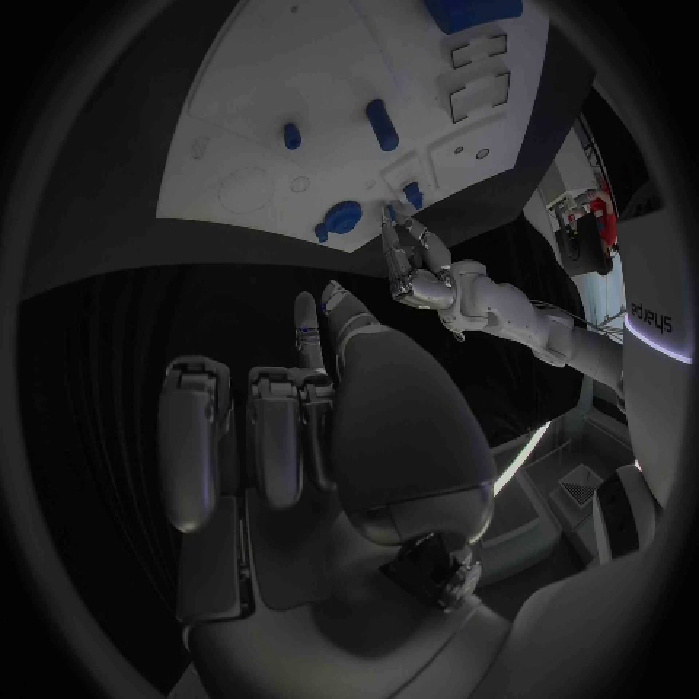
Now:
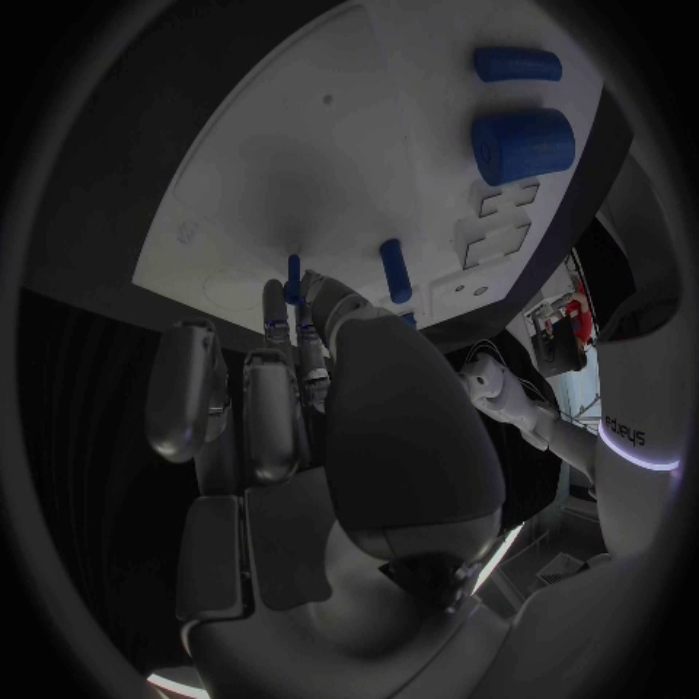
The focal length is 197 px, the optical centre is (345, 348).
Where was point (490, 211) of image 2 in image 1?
[463, 62]
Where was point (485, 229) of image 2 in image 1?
[463, 79]
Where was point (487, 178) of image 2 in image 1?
[444, 29]
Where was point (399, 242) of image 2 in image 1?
[383, 102]
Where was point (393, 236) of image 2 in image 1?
[376, 97]
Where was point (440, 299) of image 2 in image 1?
[442, 164]
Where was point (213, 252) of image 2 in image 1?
[223, 158]
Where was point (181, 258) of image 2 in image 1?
[196, 174]
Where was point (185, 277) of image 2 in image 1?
[202, 192]
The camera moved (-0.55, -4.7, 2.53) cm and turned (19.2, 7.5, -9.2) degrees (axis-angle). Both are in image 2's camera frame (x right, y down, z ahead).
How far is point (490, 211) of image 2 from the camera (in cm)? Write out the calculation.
Same point in image 1: (463, 62)
Lens distortion: too large to triangulate
Depth ≈ 11.2 cm
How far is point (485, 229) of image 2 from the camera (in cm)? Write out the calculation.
Same point in image 1: (463, 79)
Lens distortion: too large to triangulate
Depth ≈ 12.7 cm
